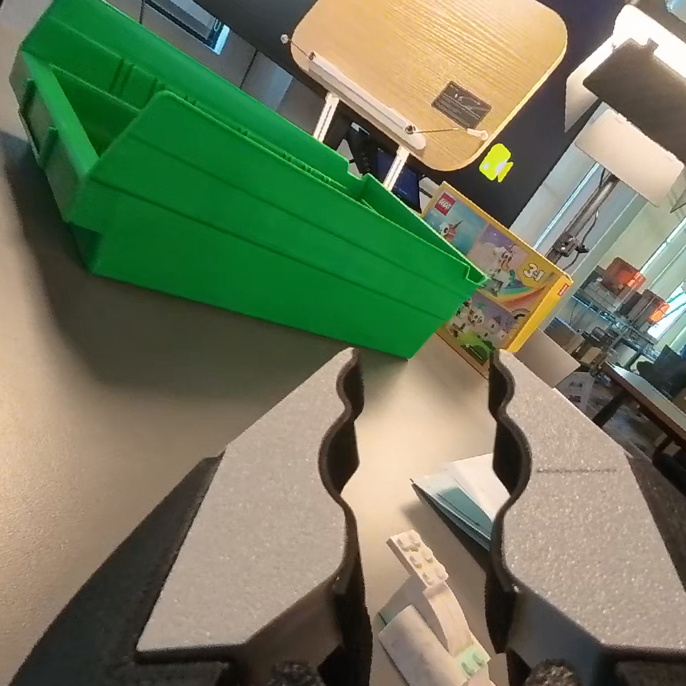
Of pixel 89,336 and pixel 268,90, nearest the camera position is pixel 89,336.
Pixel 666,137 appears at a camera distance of 21.7 inches.
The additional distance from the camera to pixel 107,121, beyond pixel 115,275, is 5.2 inches.
